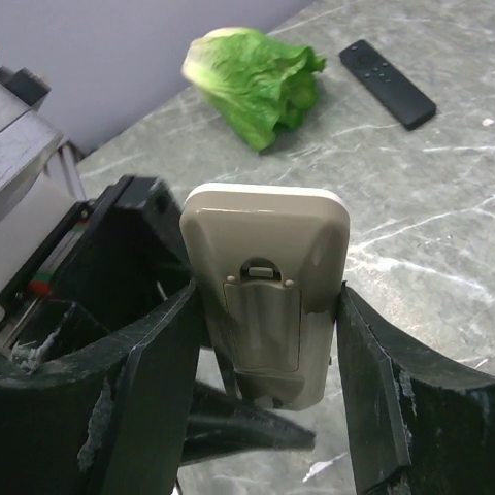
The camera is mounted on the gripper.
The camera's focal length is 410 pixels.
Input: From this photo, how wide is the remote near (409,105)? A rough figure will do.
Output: 4 centimetres
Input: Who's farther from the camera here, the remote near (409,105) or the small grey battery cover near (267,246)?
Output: The remote
